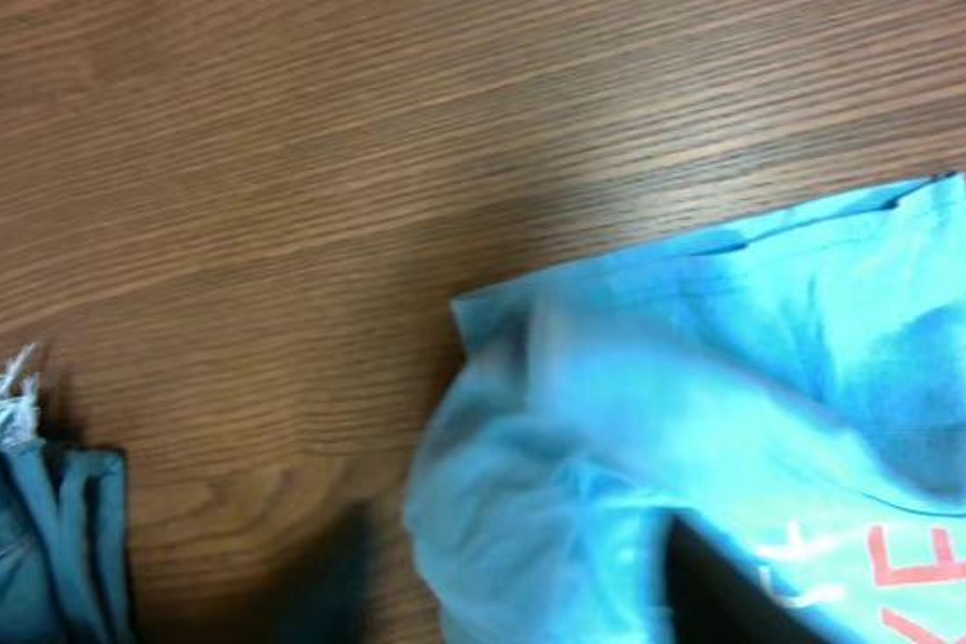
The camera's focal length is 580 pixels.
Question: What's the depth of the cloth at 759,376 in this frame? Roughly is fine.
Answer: 214 mm

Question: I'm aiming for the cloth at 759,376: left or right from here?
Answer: right

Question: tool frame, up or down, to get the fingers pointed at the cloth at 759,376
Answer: down

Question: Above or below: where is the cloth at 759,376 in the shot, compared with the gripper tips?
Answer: above

